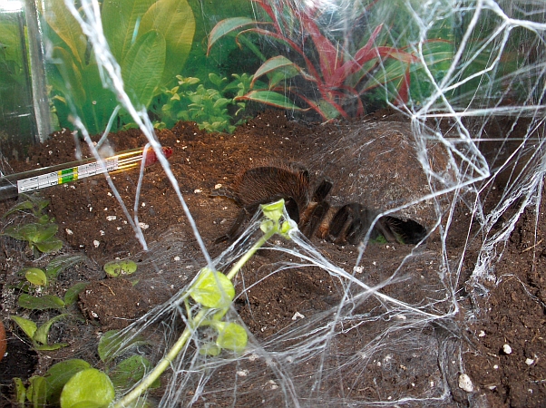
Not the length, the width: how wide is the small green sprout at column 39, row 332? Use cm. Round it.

2 centimetres

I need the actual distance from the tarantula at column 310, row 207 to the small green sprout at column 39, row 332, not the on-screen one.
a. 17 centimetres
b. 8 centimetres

a

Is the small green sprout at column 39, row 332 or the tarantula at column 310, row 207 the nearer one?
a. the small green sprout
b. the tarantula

a

